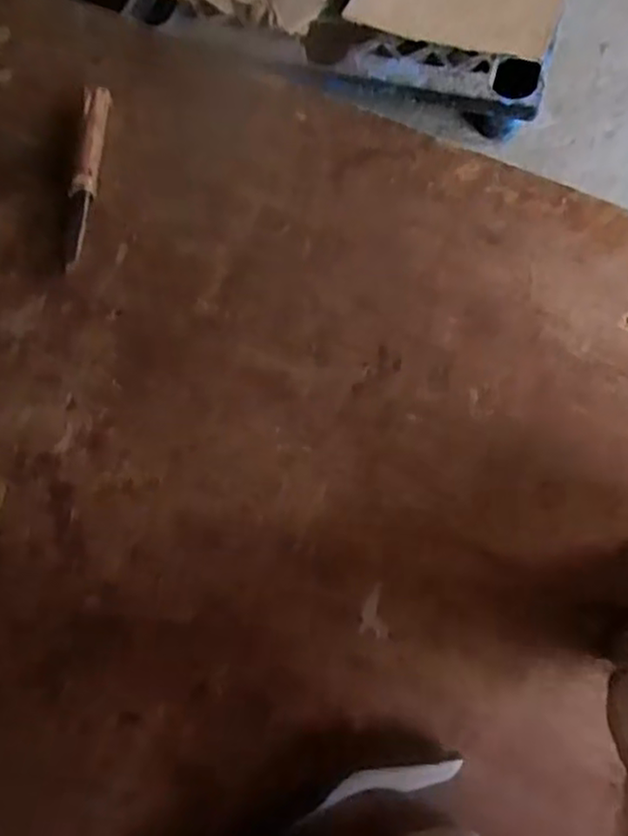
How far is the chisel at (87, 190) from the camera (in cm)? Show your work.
Edges: (99, 87), (70, 269)
Real size ≈ 16.6 cm
Apparent size = √((99 - 70)² + (269 - 87)²) = 184 px
Focal length ≈ 670 px
Depth = focal length · real size / apparent size = 670 · 16.6 / 184 = 60.4 cm
